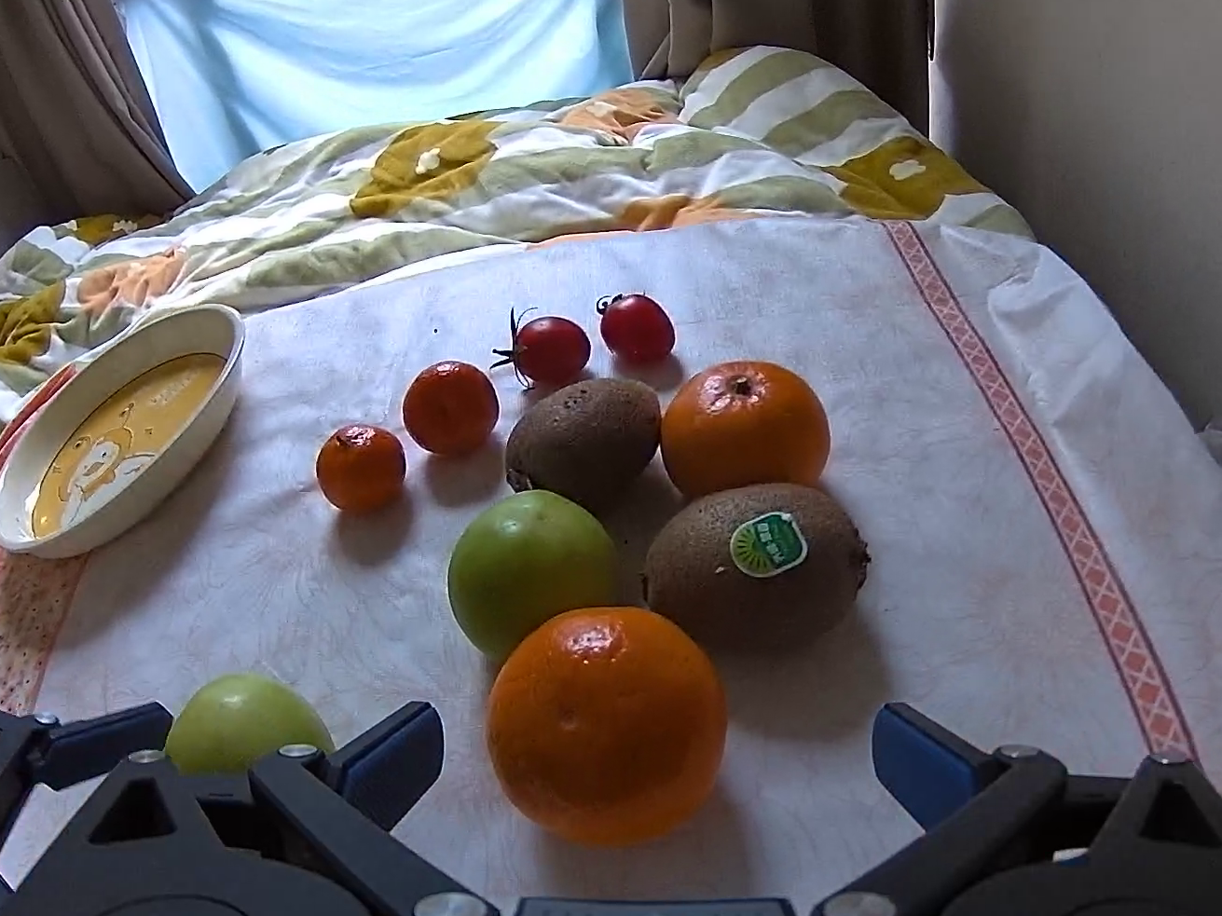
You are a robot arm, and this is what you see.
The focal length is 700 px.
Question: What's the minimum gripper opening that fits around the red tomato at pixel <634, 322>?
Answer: 0.032 meters.

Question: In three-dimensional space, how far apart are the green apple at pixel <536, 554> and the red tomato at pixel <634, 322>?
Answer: 0.147 meters.

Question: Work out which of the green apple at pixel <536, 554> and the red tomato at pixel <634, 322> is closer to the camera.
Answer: The green apple.

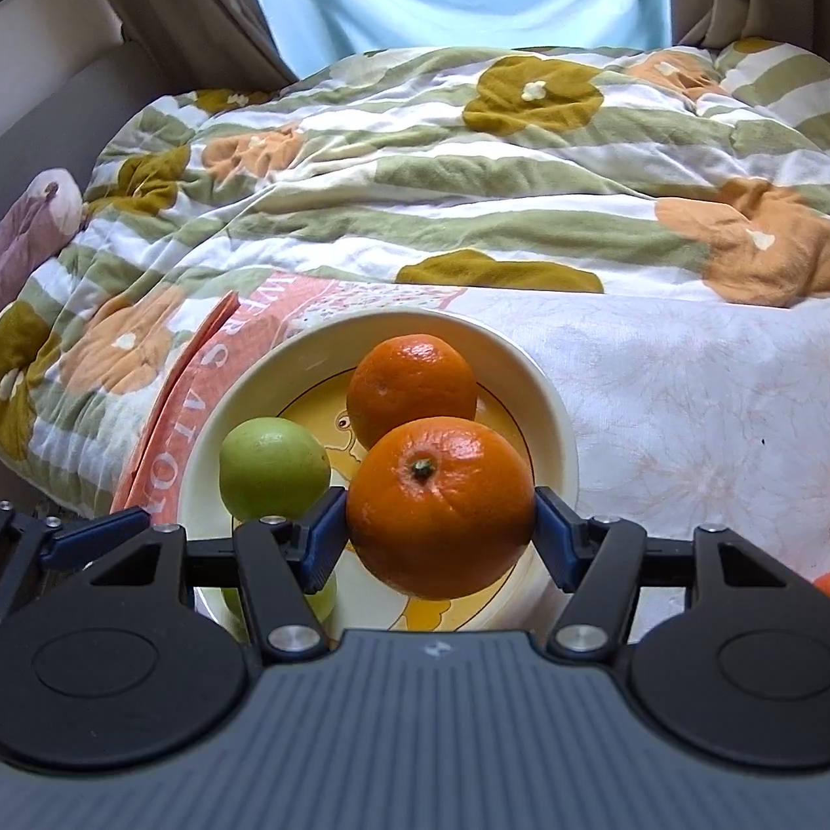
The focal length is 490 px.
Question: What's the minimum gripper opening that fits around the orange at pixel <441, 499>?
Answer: 0.048 meters.

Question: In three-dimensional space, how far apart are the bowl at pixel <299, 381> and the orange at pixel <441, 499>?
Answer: 0.189 meters.

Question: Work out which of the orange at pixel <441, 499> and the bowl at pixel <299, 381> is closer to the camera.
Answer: The orange.

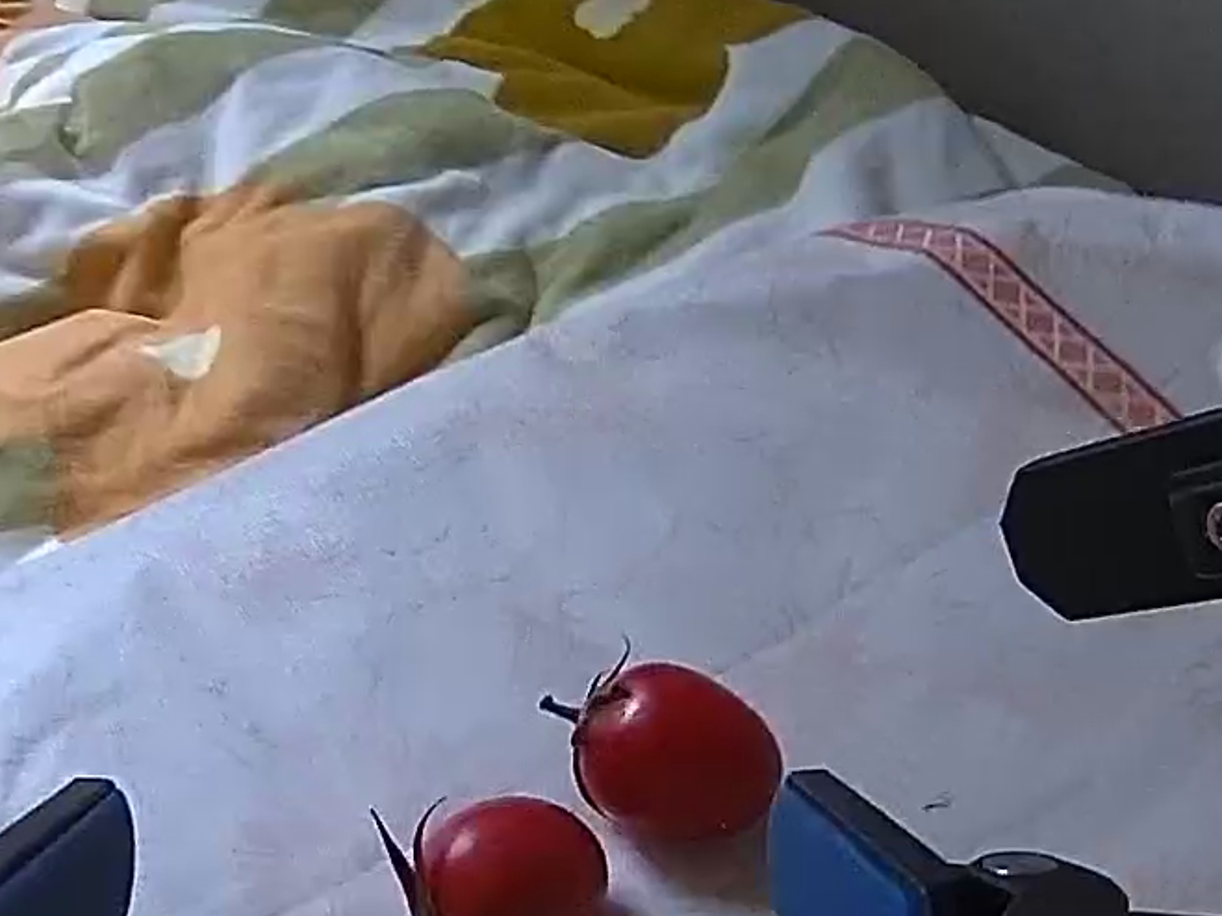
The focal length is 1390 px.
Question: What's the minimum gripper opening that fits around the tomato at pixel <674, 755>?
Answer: 0.034 meters.

